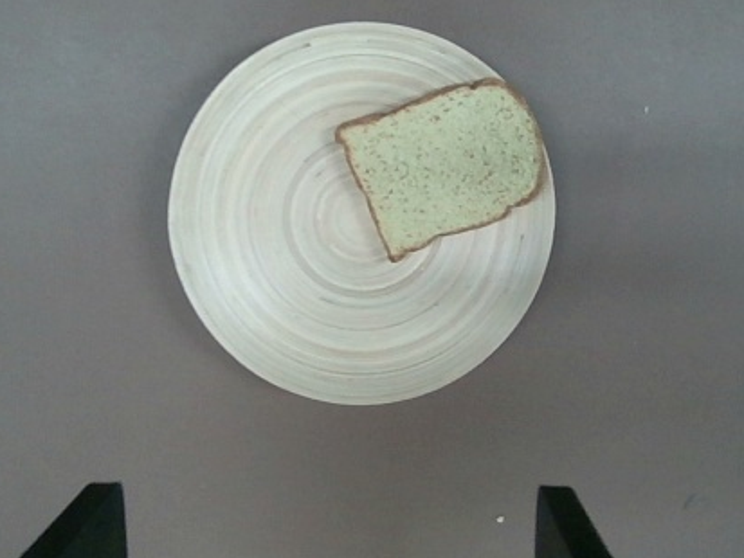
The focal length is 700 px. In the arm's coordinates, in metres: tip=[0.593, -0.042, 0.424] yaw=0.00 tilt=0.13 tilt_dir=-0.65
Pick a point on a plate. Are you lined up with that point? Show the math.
Plate: at (287, 274)
Going straight down, the gripper lands at: (311, 256)
Error right in the picture: about -0.020 m
Error up in the picture: about -0.013 m
Picture right, in the arm's axes = (cos(yaw), sin(yaw)) = (cos(0.00), sin(0.00)) = (1.000, 0.000)
Picture up, in the arm's axes = (-sin(yaw), cos(yaw)) = (0.000, 1.000)
Move = error right * picture right + error up * picture up = -0.020 * (1.000, 0.000) + (-0.013) * (0.000, 1.000) = (-0.020, -0.013) m
Target = tip + move = (0.593, -0.042) + (-0.020, -0.013) = (0.573, -0.055) m
Length of the move = sqrt((-0.020)^2 + (-0.013)^2) = 0.024 m
Lined up (within 0.02 m)? 0.024 >= 0.02, so no
